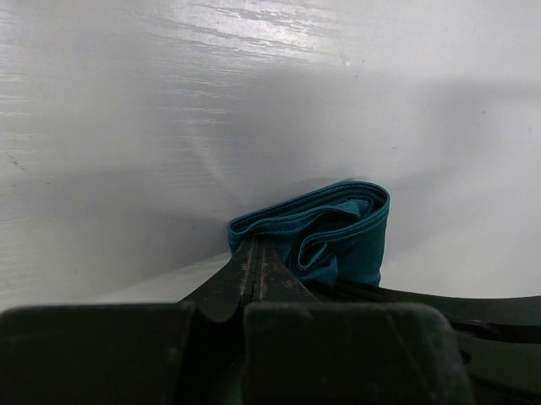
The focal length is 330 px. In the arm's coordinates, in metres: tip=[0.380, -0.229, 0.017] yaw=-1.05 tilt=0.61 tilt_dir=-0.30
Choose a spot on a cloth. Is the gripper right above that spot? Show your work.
Cloth: pixel (327, 231)
Going straight down, the gripper lands at: (254, 237)
Error right in the picture ≈ 0.028 m
Error up in the picture ≈ 0.003 m
Picture right, in the arm's axes = (cos(yaw), sin(yaw)) = (cos(-1.05), sin(-1.05)) = (0.498, -0.867)
Picture up, in the arm's axes = (-sin(yaw), cos(yaw)) = (0.867, 0.498)
Move = error right * picture right + error up * picture up = 0.028 * (0.498, -0.867) + 0.003 * (0.867, 0.498) = (0.017, -0.023) m
New position = tip + move = (0.380, -0.229) + (0.017, -0.023) = (0.397, -0.252) m
Distance to move = sqrt(0.017^2 + (-0.023)^2) = 0.029 m
Lined up (within 0.02 m)? 0.029 >= 0.02, so no
